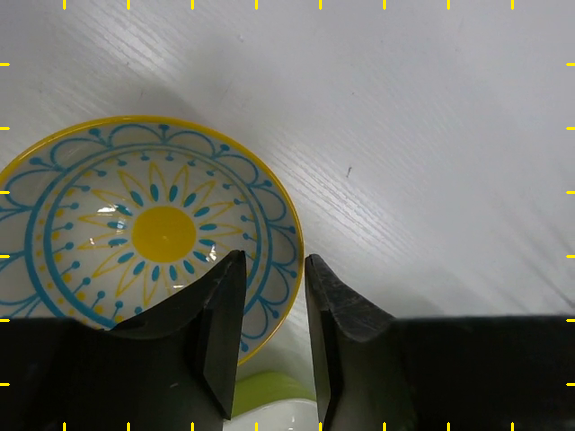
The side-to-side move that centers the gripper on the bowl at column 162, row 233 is 59 millimeters left.
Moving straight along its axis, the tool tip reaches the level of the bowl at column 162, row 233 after 26 millimeters.
